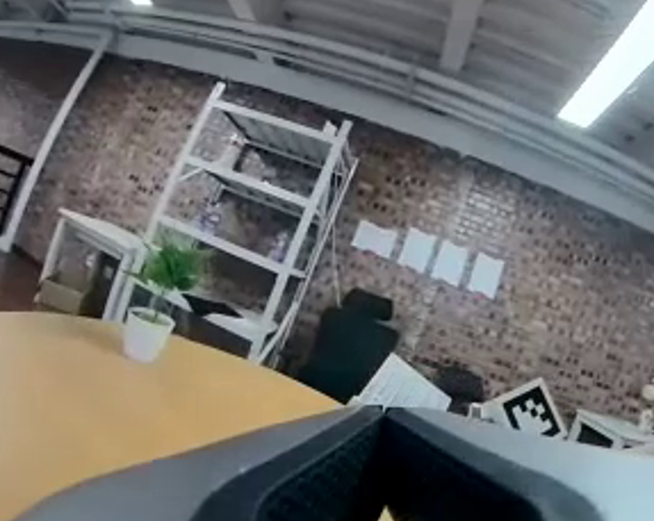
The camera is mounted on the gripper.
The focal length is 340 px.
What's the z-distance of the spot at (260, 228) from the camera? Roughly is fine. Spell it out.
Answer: Two hundred eighty-four centimetres.
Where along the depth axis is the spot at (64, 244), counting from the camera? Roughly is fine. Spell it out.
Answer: Three hundred seven centimetres.
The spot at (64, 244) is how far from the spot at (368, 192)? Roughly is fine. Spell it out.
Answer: Two hundred ninety-nine centimetres.
